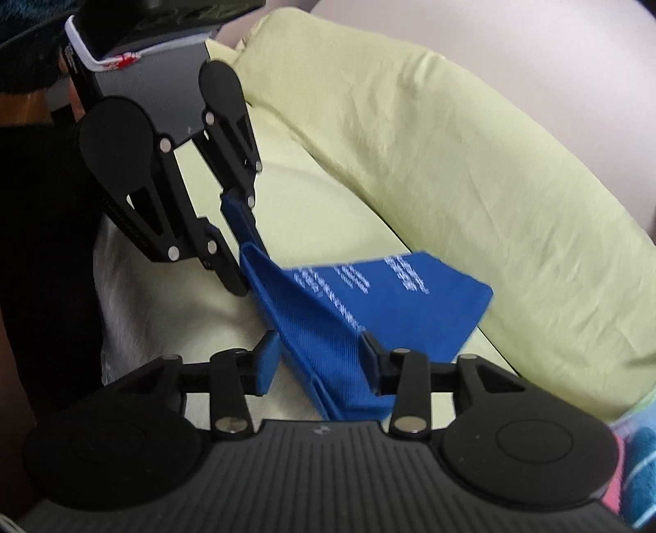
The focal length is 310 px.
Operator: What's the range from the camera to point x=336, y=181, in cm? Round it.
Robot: Approx. 73 cm.
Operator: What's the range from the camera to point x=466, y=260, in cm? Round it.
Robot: Approx. 54 cm.
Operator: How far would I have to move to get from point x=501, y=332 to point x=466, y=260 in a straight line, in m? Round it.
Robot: Approx. 0.16 m.
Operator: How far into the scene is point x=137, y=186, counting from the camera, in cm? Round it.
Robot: Approx. 11 cm.
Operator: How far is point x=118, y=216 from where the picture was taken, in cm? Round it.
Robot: Approx. 11 cm.
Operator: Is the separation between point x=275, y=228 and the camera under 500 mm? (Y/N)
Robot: Y.
